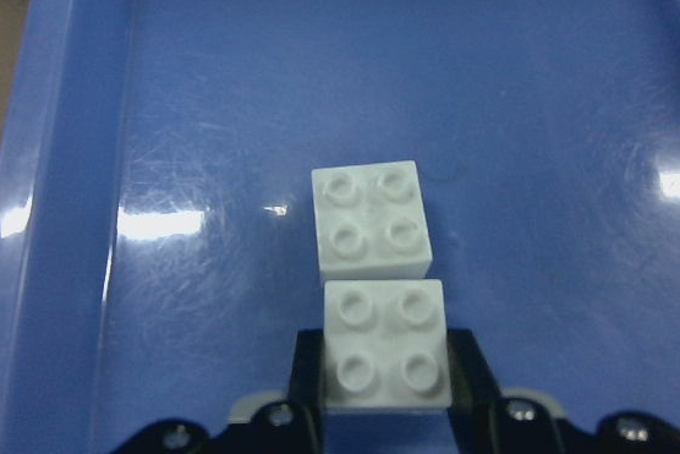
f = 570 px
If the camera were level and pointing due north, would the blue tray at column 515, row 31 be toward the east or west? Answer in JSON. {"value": "east"}
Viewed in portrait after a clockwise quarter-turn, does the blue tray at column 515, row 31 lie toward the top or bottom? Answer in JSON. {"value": "bottom"}
